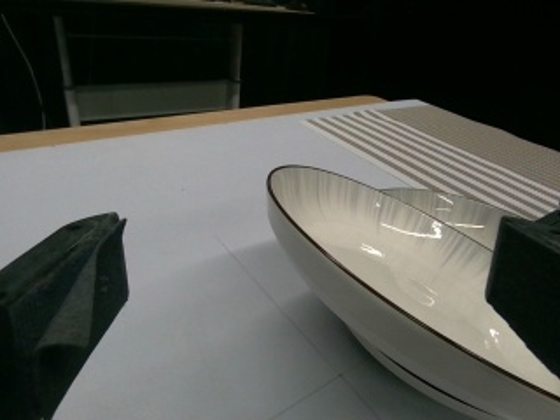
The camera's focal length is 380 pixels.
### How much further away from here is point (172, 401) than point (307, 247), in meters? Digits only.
0.043

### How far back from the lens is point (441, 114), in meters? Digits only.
0.631

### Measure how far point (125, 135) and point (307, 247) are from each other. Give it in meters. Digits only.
0.375

